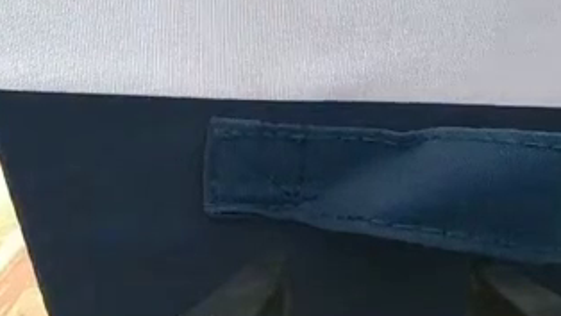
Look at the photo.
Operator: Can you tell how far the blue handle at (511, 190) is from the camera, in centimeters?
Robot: It's about 10.5 centimeters away.
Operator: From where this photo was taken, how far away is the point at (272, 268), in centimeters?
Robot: The point at (272, 268) sits about 9.7 centimeters away.
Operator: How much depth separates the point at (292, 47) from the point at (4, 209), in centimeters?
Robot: Around 49.3 centimeters deeper.
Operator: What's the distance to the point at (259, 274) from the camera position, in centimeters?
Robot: The point at (259, 274) sits about 9.4 centimeters away.
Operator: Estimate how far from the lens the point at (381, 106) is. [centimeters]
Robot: About 10.3 centimeters.
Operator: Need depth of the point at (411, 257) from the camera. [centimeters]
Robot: About 11.5 centimeters from the camera.
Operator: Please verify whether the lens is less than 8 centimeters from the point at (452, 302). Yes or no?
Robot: No
